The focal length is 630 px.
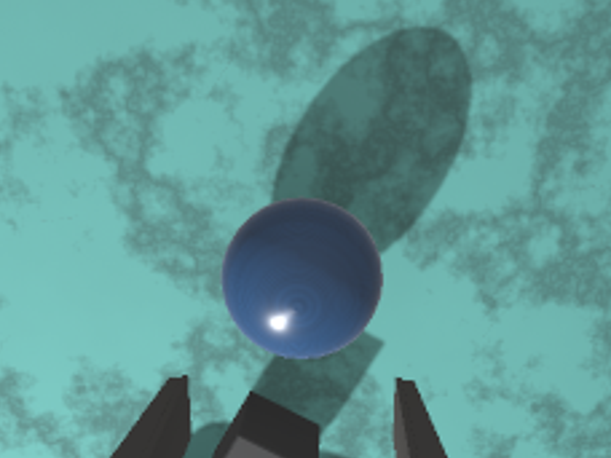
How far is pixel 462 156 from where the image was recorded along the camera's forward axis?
0.253 meters

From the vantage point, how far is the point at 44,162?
0.263m

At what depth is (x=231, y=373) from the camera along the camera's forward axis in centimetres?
28.2

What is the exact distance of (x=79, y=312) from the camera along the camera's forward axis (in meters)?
0.279

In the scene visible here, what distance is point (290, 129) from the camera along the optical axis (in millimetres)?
254
